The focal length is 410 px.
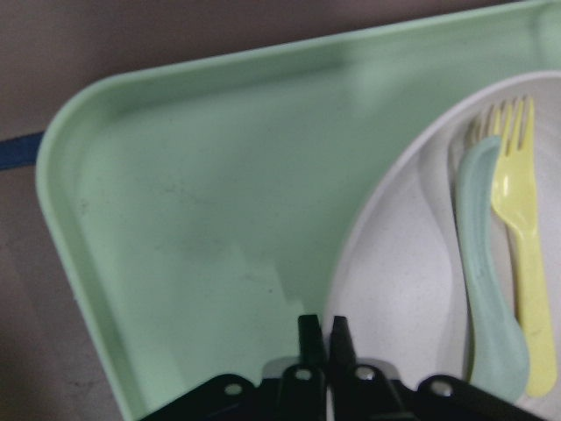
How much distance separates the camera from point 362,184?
17.8 centimetres

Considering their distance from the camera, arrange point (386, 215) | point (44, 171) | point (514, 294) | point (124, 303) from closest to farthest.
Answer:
point (44, 171)
point (124, 303)
point (386, 215)
point (514, 294)

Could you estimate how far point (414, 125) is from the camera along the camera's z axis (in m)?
0.184

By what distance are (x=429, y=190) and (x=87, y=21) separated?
14.4cm

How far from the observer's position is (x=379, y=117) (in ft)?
0.578

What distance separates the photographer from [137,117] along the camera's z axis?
14.2 cm

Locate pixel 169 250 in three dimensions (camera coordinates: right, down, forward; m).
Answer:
(-0.042, 0.014, 0.152)

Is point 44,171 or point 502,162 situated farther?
point 502,162

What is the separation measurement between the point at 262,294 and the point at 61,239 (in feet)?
0.252

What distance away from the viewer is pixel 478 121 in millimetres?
172

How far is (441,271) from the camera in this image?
18.6 cm

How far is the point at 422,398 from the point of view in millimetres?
106

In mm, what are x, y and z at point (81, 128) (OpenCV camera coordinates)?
(-66, -27, 133)

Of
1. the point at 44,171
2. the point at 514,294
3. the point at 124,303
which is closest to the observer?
the point at 44,171

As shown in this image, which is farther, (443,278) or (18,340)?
(443,278)

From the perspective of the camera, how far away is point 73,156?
134 millimetres

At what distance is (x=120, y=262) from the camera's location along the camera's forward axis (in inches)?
5.75

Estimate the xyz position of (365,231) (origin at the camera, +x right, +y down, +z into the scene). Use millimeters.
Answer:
(33, 8, 166)

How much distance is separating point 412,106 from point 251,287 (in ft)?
0.348

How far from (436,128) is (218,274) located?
4.09 inches

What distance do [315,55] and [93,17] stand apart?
80 millimetres

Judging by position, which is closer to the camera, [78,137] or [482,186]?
[78,137]

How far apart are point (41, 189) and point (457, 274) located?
17.2cm
